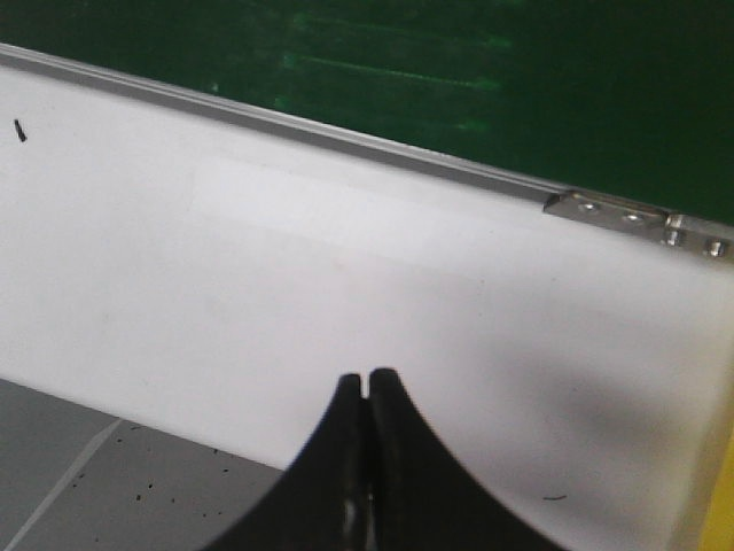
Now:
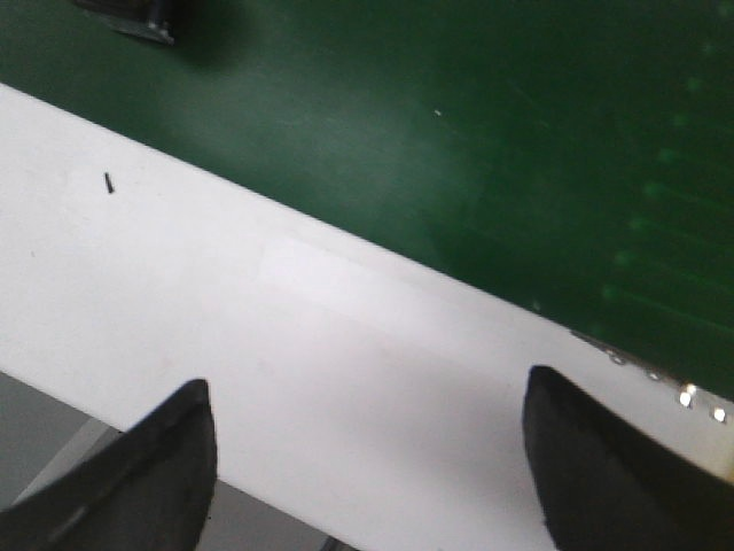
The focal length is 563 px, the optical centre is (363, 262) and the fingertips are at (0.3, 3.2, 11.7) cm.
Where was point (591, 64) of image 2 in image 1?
out of view
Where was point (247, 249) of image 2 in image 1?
[175, 178]
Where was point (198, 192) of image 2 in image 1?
[115, 123]
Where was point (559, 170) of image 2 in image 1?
out of view
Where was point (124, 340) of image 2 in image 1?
[57, 300]
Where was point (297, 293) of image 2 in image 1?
[237, 218]
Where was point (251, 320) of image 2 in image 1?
[191, 256]
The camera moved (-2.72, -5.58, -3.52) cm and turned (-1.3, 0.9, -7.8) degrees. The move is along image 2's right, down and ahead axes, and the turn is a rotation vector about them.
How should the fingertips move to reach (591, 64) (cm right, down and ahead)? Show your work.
Same point in image 1: out of view, so can't triangulate
Depth by eye ≈ 23.3 cm
Right of the camera ≈ 9.3 cm
Down from the camera ≈ -8.1 cm
Offset = (right, down, depth) - fingertips = (9.3, -8.1, 23.3) - (0.3, 3.2, 11.7) = (9.0, -11.3, 11.6) cm
Between the fingers? no
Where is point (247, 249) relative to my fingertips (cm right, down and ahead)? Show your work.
Same point in image 1: (175, 178)
Lens distortion: small
Without the rotation = (175, 178) rotated by (1.3, -0.9, 7.8) degrees = (179, 139)
Disparity in y = 139 - 249 = -110 px
Pixels from centre = 139 - 262 = -123 px
Depth = (focal length · move down - pixels from centre · move ahead) / disparity = (563 · (-5.58) - (-123) · (-3.52)) / (-110) = (-3141.54 - 432.96) / (-110) = -3574.5 / (-110) = 32.5 cm
Right of the camera = (x - centre x) · depth / focal length = (247 - 363) · 32.5 / 563 = -6.7 cm
Down from the camera = (y - centre y) · depth / focal length = (249 - 262) · 32.5 / 563 = -0.8 cm
Offset = (right, down, depth) - fingertips = (-6.7, -0.8, 32.5) - (0.3, 3.2, 11.7) = (-7.0, -4.0, 20.8) cm
Between the fingers? no
